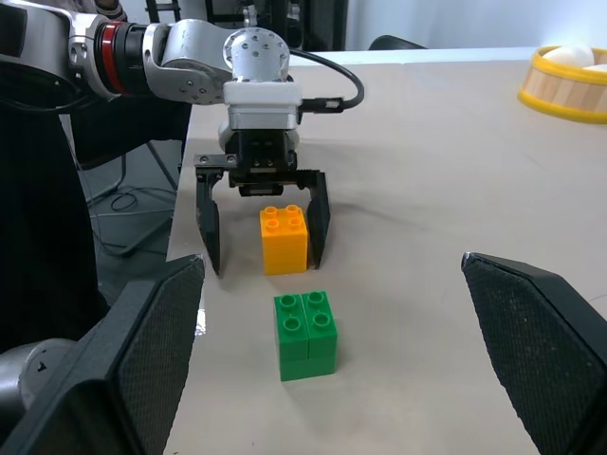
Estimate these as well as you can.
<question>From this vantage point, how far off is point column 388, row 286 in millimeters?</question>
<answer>260</answer>
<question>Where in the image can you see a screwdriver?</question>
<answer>Can't see any screwdriver.</answer>
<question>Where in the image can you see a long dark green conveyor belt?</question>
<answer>No long dark green conveyor belt in view.</answer>
